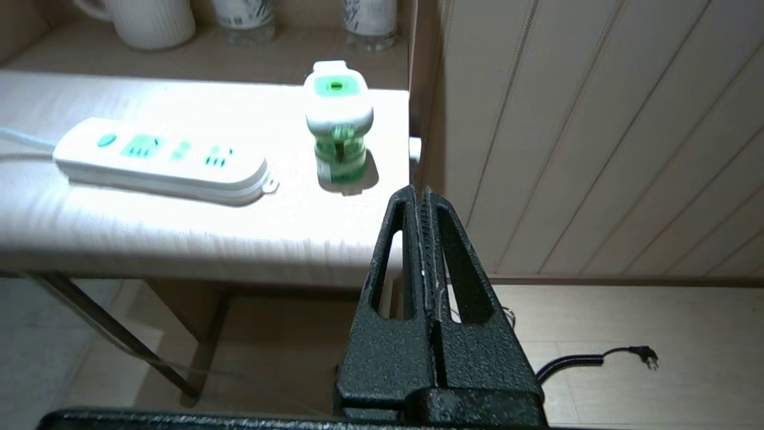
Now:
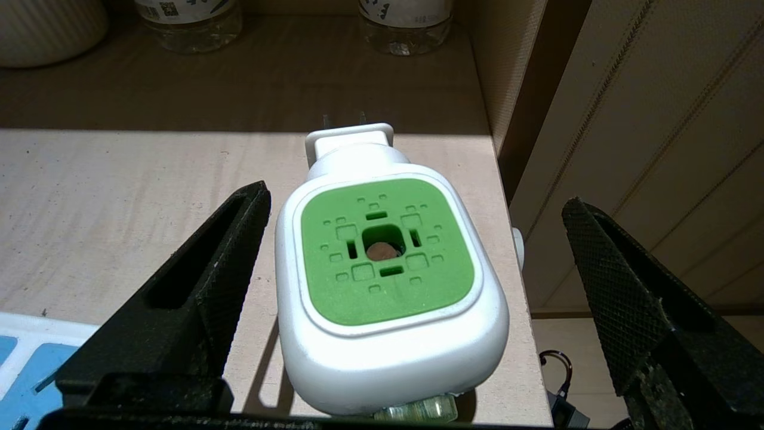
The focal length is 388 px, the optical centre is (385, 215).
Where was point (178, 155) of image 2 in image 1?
[245, 94]
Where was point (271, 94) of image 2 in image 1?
[292, 68]
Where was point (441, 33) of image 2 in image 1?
[389, 39]
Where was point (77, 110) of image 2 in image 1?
[184, 73]
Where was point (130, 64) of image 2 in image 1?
[210, 50]
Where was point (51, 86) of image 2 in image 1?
[167, 60]
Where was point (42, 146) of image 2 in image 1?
[170, 88]
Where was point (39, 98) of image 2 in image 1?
[162, 66]
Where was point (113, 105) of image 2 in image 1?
[204, 71]
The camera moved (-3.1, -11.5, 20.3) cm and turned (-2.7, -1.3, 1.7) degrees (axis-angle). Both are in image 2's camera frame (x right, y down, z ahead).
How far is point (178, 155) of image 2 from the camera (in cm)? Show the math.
Match in image 1: (245, 94)
Lens distortion: small
Corrected for the turn = (245, 94) rotated by (2.7, 1.3, -1.7) degrees = (249, 79)
Shift in y = 79 − 155 = -76 px
Pixels from centre = 79 − 215 = -136 px
Depth = (focal length × move down − pixels from centre × move ahead) / shift = (388 × (-11.5) − (-136) × 20.3) / (-76) = (-4462 − (-2760.8)) / (-76) = -1701.2 / (-76) = 22.4 cm
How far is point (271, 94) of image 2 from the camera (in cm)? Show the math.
Match in image 1: (292, 68)
Lens distortion: small
Corrected for the turn = (292, 68) rotated by (2.7, 1.3, -1.7) degrees = (295, 50)
Shift in y = 50 − 94 = -44 px
Pixels from centre = 50 − 215 = -165 px
Depth = (focal length × move down − pixels from centre × move ahead) / shift = (388 × (-11.5) − (-165) × 20.3) / (-44) = (-4462 − (-3349.5)) / (-44) = -1112.5 / (-44) = 25.3 cm
